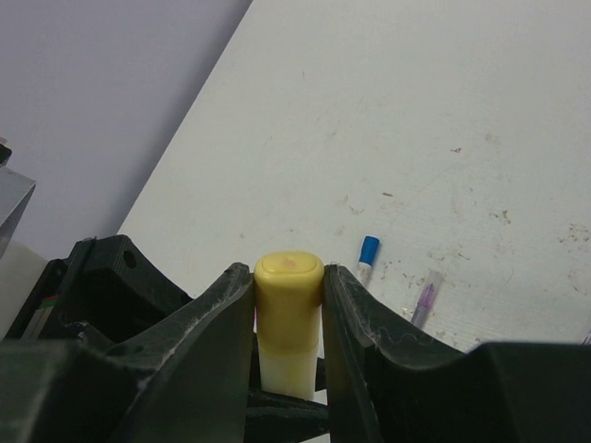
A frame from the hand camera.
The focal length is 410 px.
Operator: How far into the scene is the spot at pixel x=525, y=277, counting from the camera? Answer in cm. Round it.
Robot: 38
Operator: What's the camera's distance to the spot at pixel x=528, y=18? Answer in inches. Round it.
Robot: 20
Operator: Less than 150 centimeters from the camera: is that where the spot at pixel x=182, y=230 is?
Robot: yep
